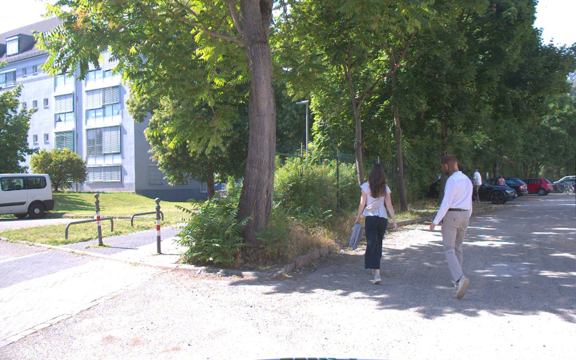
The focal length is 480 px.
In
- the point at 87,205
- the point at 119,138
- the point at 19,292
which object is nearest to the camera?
the point at 19,292

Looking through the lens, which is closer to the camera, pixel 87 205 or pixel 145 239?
pixel 145 239

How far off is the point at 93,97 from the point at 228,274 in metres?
37.5

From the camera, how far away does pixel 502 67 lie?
64.4ft

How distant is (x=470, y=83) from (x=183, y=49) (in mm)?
12015

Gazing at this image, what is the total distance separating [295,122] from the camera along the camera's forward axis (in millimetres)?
23396

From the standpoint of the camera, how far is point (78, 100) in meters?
41.7

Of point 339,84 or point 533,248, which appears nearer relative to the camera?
point 533,248

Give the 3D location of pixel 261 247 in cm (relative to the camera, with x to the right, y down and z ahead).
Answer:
(-52, 111, 796)

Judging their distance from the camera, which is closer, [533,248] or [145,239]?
[533,248]

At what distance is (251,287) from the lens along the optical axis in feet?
26.3

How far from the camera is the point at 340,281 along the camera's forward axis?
7132mm

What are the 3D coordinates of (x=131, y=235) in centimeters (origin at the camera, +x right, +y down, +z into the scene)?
(-427, 146, 1286)

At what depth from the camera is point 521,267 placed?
795 cm

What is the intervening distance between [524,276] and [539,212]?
13.2 m

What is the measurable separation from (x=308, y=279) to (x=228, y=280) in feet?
3.91

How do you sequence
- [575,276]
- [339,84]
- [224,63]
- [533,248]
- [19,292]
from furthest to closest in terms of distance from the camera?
1. [339,84]
2. [533,248]
3. [224,63]
4. [575,276]
5. [19,292]

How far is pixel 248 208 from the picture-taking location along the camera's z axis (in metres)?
8.17

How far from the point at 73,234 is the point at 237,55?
6.74 metres

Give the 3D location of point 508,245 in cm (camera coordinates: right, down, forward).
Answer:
(453, 138, 1019)

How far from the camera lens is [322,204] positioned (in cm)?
1269

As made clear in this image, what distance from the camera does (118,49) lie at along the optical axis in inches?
364

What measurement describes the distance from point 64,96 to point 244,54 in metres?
38.7
